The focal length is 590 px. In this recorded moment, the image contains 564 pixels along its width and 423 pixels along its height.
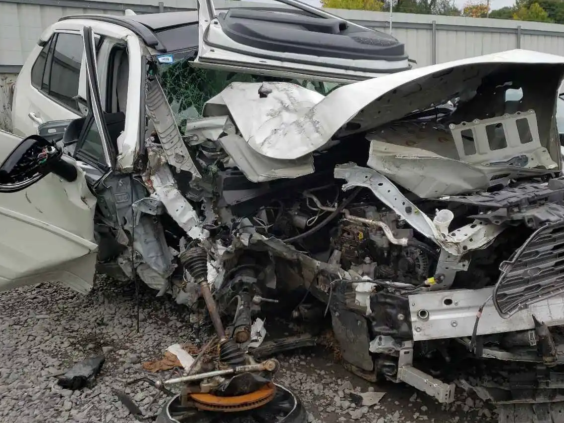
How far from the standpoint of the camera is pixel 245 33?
3457 mm

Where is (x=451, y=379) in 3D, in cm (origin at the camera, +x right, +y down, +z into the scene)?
(84, 83, 288)

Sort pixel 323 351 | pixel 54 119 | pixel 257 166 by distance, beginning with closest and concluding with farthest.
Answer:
pixel 257 166 → pixel 323 351 → pixel 54 119

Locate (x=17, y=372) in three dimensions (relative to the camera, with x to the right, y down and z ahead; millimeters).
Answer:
(-1483, 908, 3462)

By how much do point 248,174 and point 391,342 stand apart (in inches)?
42.2

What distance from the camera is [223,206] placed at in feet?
10.7

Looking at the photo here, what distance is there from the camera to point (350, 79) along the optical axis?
351 centimetres

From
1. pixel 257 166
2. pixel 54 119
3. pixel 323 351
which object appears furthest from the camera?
pixel 54 119

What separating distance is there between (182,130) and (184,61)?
20.6 inches

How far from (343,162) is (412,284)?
0.81m

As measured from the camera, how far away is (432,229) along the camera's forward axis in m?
2.39

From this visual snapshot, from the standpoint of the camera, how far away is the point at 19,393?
3.22 metres

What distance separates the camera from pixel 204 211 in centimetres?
342

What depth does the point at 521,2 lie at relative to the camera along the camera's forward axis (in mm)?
49163

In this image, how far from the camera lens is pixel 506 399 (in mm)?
2617

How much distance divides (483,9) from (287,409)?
4211 centimetres

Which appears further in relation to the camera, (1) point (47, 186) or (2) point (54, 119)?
(2) point (54, 119)

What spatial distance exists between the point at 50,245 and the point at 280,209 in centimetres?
130

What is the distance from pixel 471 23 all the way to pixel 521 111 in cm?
1288

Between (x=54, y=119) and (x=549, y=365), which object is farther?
(x=54, y=119)

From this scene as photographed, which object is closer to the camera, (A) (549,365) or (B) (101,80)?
(A) (549,365)

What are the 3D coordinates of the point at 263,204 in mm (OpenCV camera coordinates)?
(-95, -36, 3203)

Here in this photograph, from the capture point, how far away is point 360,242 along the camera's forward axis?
9.12ft
